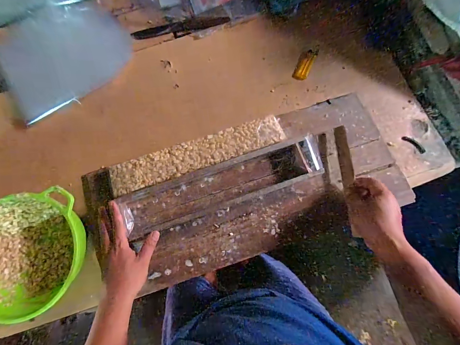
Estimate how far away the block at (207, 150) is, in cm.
50.4
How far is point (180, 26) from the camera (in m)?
0.618
